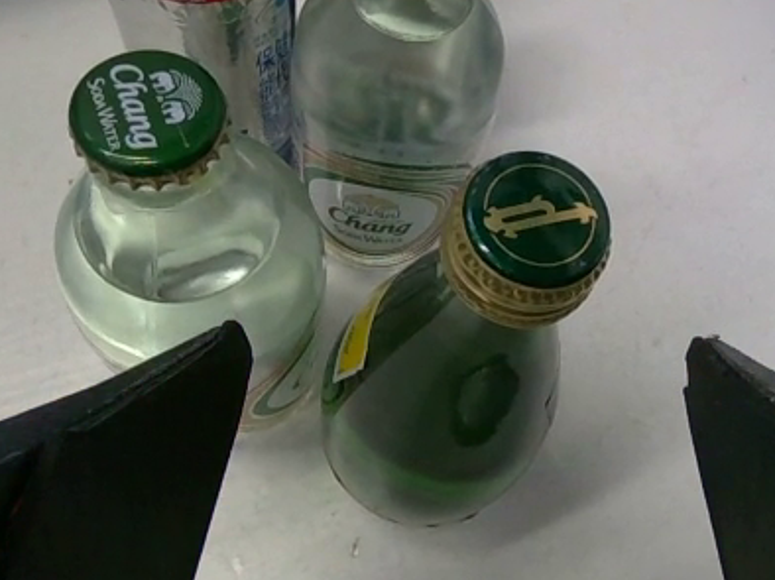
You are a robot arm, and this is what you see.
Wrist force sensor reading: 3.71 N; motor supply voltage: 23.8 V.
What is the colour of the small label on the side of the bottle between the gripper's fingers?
Yellow.
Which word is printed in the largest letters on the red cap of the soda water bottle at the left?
The cap of that bottle is green rather than red, and its largest word is "Chang".
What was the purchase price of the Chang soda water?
It cannot be determined from the photo.
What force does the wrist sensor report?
The wrist sensor reports a force of 3.71 N.
